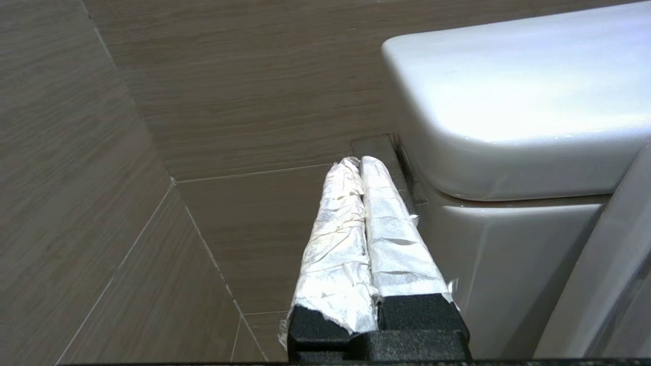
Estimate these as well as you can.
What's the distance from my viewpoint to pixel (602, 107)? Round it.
5in
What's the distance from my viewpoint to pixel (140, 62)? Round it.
14in
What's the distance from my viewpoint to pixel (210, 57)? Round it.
14in
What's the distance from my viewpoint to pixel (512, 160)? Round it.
5in
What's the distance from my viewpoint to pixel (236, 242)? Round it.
20in
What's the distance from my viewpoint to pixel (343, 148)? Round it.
16in
